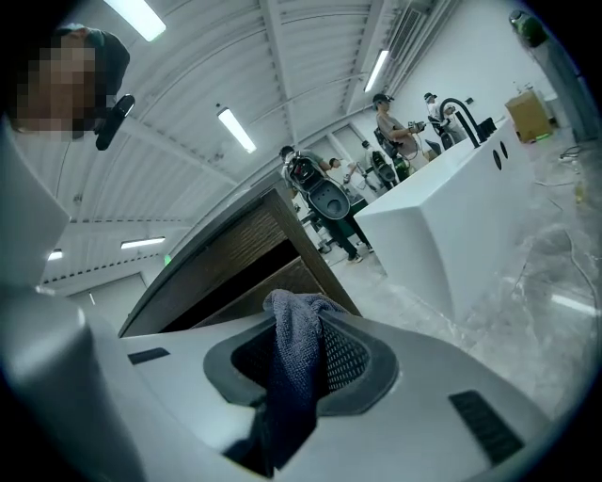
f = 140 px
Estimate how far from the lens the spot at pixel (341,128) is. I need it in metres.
It's roughly 3.525 metres from the lens.
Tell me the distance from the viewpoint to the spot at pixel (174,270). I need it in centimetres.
It's roughly 15.3 centimetres from the lens.
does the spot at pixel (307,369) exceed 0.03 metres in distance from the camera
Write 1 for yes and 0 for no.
1
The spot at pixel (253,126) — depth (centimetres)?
About 229.9 centimetres.
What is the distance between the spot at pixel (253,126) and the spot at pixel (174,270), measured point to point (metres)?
Best guess: 3.246 metres.
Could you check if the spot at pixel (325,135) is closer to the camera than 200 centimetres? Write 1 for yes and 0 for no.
0
